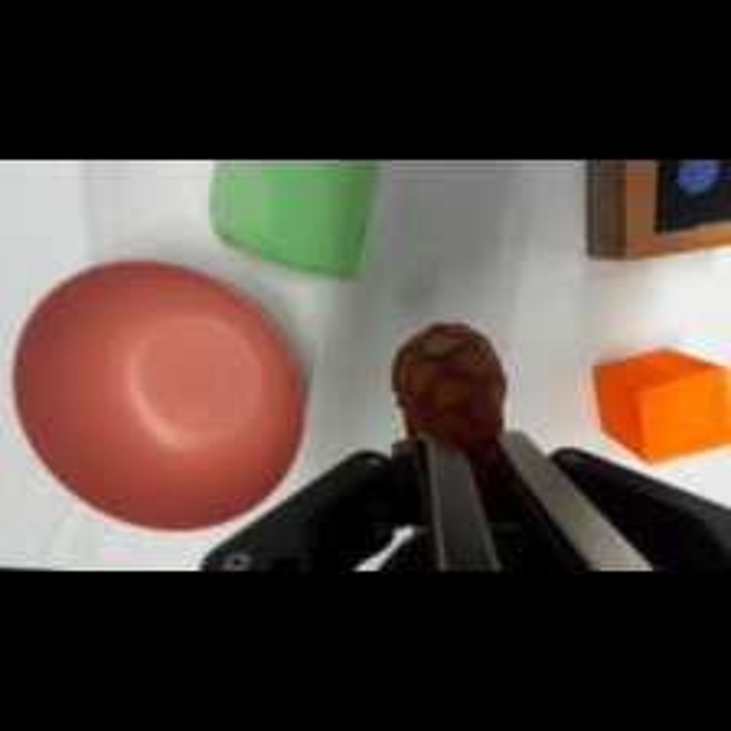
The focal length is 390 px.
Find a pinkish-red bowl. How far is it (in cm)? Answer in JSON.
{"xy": [155, 393], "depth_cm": 30.0}
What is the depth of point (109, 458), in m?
0.282
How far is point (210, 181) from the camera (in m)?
0.265
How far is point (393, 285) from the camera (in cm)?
28.3
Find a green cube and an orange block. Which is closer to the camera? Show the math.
Green cube: at (295, 213), depth ≈ 23.1 cm
Orange block: at (664, 403), depth ≈ 25.9 cm
Comparison: 23.1 < 25.9
Closer to the camera: green cube
